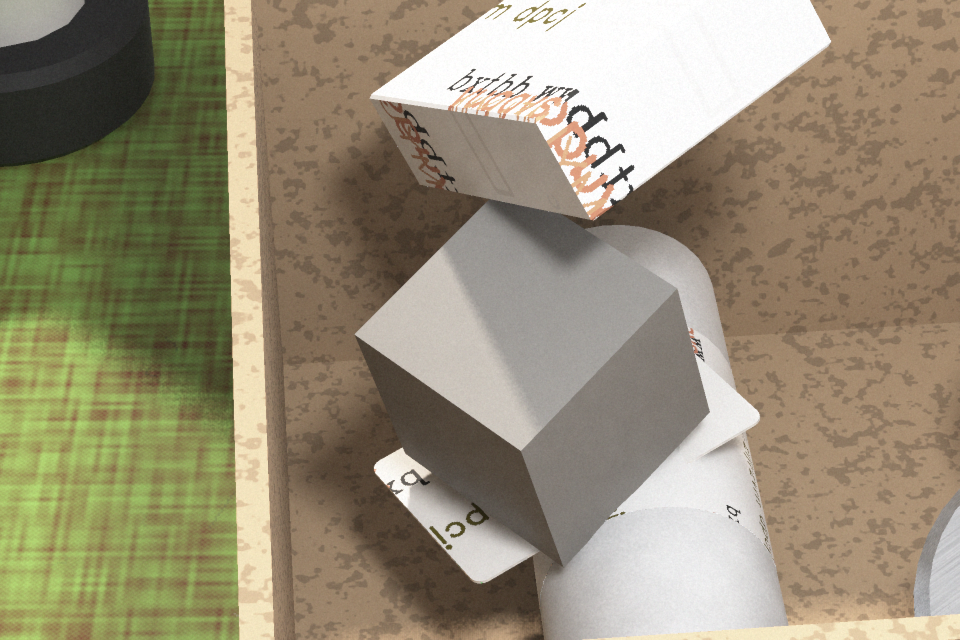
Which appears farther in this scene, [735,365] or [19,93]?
[19,93]

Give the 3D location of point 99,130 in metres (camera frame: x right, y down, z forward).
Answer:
(-0.121, -0.060, 0.969)

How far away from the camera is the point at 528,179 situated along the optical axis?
703 mm

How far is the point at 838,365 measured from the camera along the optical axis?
878 millimetres

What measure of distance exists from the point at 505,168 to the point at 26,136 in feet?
0.943

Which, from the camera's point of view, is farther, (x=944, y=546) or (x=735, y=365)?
(x=735, y=365)

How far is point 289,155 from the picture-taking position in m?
0.837

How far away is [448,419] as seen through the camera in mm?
720

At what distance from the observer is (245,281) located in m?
0.642

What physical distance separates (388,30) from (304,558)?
0.471ft

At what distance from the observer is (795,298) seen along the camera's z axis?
882 millimetres

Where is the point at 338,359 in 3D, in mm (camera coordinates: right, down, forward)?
(-41, 11, 883)

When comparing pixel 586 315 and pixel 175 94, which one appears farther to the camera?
pixel 175 94

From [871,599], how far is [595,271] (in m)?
0.141

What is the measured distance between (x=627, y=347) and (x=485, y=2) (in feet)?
0.459

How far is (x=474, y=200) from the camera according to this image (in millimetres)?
851

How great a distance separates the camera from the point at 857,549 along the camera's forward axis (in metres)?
0.818

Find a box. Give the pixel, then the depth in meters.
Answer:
(587, 93), 0.681 meters
